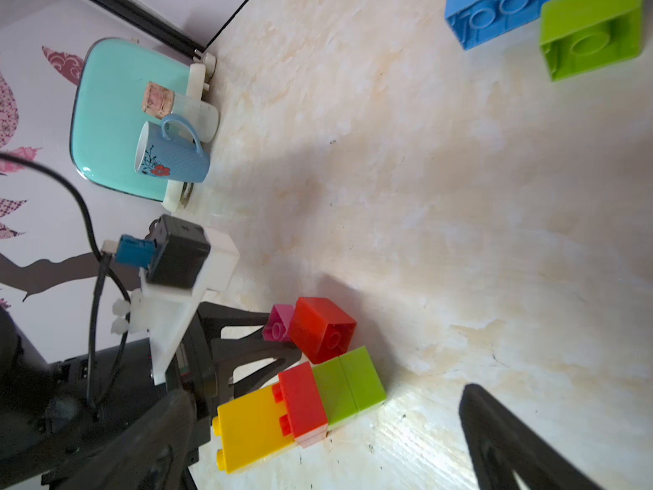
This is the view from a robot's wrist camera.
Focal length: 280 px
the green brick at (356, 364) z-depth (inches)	7.2
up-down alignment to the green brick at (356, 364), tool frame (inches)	down 2.3
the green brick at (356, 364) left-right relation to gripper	right
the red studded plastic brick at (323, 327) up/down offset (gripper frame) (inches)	down 2.1
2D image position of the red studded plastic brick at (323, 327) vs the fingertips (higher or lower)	higher
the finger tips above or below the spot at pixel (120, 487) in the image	above
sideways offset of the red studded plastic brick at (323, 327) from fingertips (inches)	left 0.1
